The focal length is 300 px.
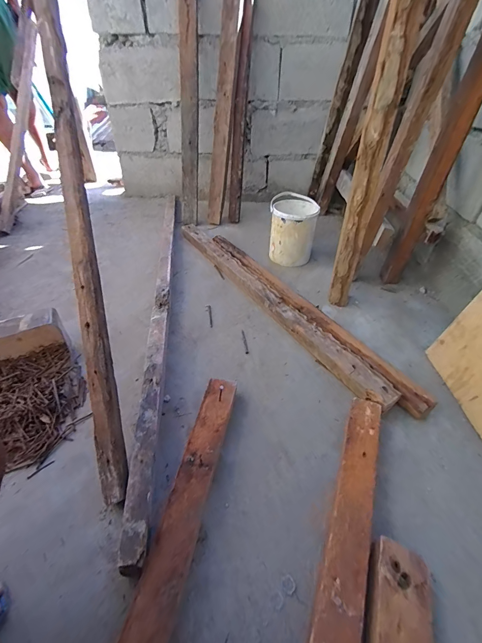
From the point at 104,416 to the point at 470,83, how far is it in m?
1.207

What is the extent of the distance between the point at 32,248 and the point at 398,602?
158.2 cm

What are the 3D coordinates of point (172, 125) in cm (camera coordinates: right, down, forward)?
(-35.3, -101.2, 155.9)

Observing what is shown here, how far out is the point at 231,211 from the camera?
1.523 m

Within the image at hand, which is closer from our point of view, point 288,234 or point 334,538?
point 334,538

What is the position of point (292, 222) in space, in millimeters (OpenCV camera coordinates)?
(185, -359, 1095)

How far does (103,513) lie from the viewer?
52.9 cm

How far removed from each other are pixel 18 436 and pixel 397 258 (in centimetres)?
119.4

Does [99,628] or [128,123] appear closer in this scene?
[99,628]

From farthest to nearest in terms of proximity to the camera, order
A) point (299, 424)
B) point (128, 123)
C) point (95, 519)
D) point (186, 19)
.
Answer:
point (128, 123) → point (186, 19) → point (299, 424) → point (95, 519)

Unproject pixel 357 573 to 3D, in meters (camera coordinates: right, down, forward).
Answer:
(0.167, 0.362, 0.434)

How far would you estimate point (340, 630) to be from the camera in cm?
39.3

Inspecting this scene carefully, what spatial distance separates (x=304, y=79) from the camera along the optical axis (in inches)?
55.56

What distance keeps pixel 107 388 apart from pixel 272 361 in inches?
16.18

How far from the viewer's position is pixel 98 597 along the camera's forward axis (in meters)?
0.447

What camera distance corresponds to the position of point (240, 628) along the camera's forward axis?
42.7 centimetres

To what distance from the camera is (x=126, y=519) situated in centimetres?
46.7

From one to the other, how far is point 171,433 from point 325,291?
70.2 cm

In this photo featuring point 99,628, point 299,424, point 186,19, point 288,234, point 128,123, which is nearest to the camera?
point 99,628

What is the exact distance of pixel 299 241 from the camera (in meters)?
1.124

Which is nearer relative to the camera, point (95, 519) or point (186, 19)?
point (95, 519)

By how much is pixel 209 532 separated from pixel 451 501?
44.0cm

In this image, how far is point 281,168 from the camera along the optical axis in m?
1.651
